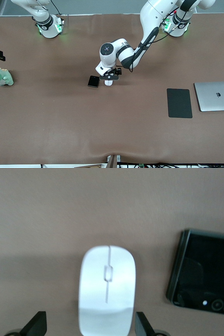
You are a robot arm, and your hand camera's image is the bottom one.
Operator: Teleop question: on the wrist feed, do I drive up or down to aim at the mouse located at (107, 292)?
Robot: Up.
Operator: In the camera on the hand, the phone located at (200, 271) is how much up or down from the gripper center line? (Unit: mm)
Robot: 54mm up.
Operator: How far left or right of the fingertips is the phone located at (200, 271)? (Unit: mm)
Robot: 116mm to the right.
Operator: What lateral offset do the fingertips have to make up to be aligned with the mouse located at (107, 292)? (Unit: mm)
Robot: 18mm to the right.
